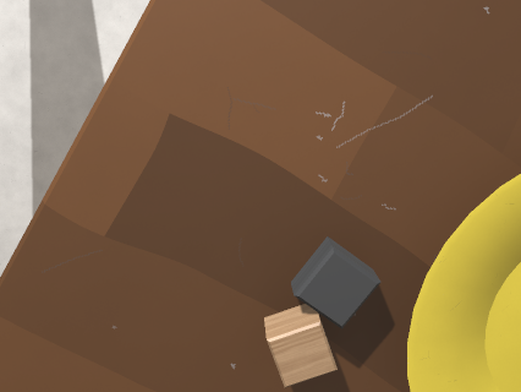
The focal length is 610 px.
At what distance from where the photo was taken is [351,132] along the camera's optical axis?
9.25 inches

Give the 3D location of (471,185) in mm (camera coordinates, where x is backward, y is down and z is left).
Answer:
(-242, -4, -83)

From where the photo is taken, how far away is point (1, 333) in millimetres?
248

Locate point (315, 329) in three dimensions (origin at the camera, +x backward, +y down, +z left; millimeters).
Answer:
(-230, 50, -20)

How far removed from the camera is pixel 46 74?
1.09 m

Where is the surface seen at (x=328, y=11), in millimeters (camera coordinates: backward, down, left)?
(-224, -67, -25)

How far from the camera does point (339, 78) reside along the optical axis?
0.23m

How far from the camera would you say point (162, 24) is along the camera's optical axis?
22.3 centimetres

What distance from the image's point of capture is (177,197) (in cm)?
23.8

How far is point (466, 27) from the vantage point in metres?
0.23

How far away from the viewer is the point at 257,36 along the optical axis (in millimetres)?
225

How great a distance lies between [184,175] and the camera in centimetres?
23.6
